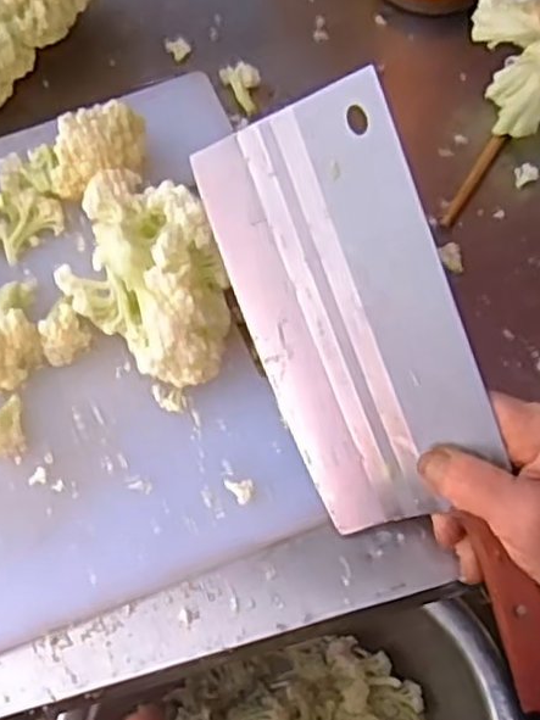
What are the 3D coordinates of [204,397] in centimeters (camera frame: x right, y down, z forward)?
(-3.5, 2.1, 43.6)

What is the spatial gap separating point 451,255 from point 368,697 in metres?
0.533

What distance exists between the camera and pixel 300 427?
39.0 cm

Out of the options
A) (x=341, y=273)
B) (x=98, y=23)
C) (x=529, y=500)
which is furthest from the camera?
(x=98, y=23)

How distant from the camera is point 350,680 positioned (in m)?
0.809

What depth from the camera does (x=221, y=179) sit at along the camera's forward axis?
37.1 centimetres

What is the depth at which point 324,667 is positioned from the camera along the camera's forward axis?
0.846 m

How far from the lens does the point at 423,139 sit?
54.8 cm

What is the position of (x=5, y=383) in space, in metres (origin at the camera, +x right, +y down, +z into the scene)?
(-0.139, 0.013, 0.437)

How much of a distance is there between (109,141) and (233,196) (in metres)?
0.144

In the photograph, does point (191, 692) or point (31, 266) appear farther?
point (191, 692)

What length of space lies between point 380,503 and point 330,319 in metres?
0.090

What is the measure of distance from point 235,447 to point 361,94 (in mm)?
178

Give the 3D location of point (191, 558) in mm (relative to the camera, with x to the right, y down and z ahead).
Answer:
(-38, 97, 394)

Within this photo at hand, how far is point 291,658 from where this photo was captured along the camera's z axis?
863 millimetres

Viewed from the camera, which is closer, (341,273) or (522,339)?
(341,273)

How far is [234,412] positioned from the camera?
1.411 feet

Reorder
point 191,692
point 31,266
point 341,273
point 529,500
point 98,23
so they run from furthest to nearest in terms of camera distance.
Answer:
point 191,692 → point 98,23 → point 31,266 → point 341,273 → point 529,500

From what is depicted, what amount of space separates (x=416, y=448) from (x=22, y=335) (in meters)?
0.210

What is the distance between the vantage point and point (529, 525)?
12.88 inches

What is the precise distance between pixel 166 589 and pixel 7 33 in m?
0.352

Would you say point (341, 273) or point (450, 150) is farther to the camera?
point (450, 150)

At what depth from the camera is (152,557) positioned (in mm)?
393
